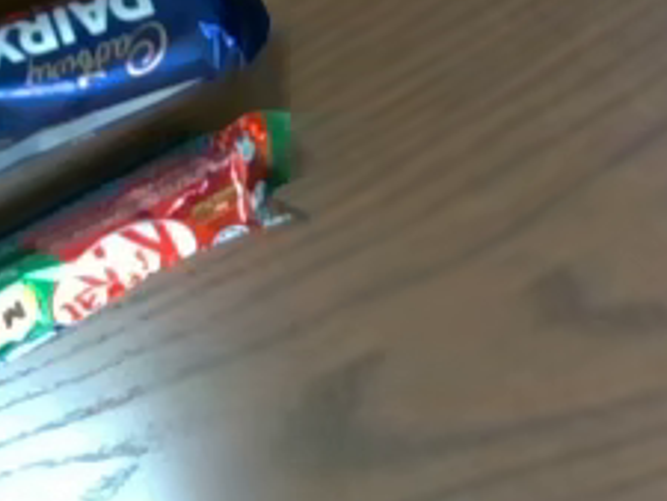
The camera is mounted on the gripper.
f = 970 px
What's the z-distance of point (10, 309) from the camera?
0.229 metres.

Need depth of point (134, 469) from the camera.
0.280 metres.

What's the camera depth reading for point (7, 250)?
0.232 metres.

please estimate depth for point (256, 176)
0.238 metres.

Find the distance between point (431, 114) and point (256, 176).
0.057 metres.

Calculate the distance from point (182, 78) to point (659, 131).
0.139 metres.

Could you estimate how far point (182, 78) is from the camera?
0.221 metres.

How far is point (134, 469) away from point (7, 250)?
0.084 metres.

